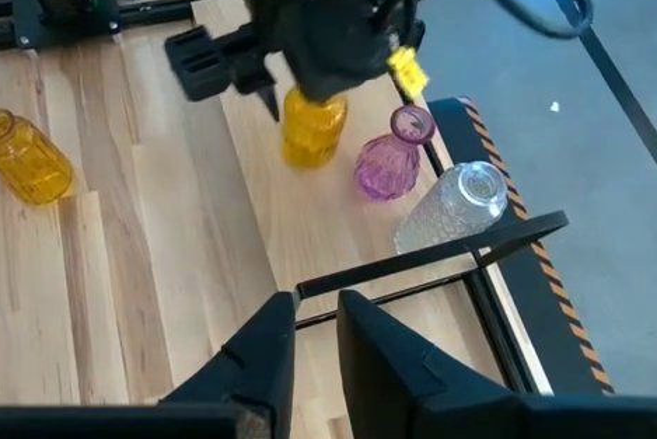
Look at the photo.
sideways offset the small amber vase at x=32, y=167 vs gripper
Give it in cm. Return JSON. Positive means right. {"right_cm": -25.0}
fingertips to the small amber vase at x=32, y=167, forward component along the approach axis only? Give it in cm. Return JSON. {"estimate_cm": 34.3}
